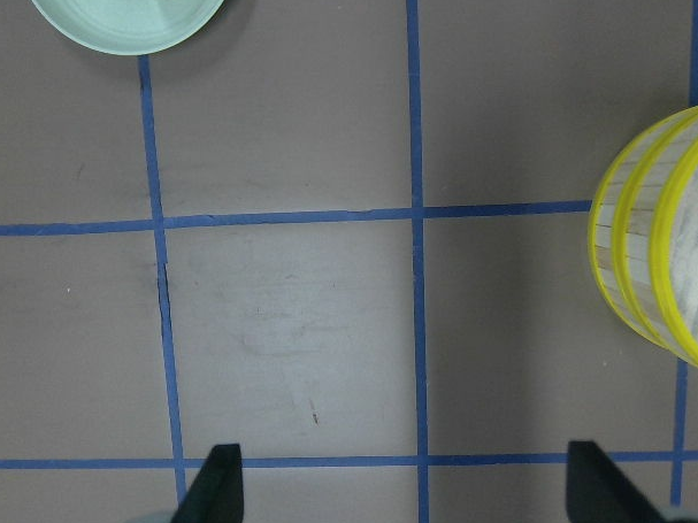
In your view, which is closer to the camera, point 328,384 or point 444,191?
point 444,191

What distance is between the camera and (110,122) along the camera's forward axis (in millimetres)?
491

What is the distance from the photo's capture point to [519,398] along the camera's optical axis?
0.50 metres

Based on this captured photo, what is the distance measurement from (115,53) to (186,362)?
0.28 m

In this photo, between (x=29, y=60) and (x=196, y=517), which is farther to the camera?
(x=29, y=60)

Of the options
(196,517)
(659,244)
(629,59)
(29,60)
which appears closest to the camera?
(196,517)

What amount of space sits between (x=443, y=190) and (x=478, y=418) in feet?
0.72

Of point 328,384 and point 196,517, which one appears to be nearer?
point 196,517

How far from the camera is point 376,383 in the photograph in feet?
1.66

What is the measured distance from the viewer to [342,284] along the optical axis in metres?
0.50

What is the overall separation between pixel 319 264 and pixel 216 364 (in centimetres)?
14.0

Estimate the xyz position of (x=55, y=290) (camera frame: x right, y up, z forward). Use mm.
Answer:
(-281, -28, 516)

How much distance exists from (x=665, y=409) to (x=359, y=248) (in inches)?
12.71

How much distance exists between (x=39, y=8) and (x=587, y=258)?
521 mm

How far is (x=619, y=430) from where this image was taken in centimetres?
49.4

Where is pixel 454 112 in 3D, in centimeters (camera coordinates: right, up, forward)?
(9.3, 13.2, 46.8)

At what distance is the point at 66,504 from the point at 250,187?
0.38 m

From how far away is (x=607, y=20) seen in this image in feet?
1.47

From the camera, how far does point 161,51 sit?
0.48 metres

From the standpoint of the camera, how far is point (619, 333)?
1.583 ft

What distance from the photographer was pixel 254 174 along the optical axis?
48.8 cm

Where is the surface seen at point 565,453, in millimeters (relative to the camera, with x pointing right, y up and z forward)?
(206, -183, 501)

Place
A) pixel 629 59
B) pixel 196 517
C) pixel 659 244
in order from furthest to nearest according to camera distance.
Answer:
1. pixel 629 59
2. pixel 659 244
3. pixel 196 517
